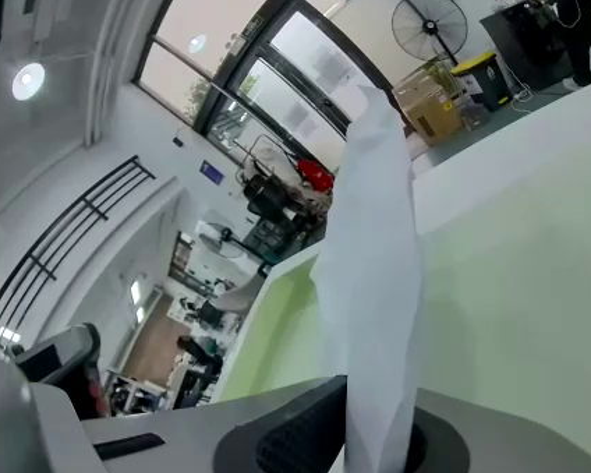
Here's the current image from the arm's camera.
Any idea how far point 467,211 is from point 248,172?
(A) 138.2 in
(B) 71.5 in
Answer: (A)
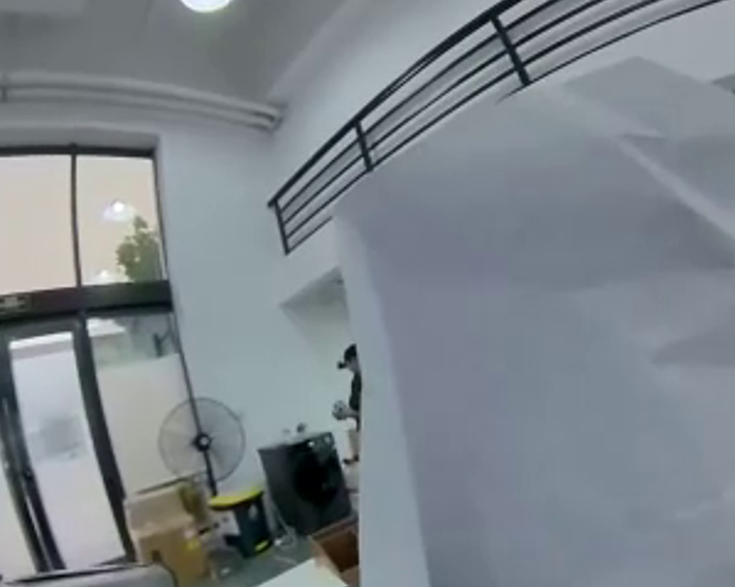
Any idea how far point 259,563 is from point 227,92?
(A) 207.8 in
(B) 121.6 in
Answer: (A)
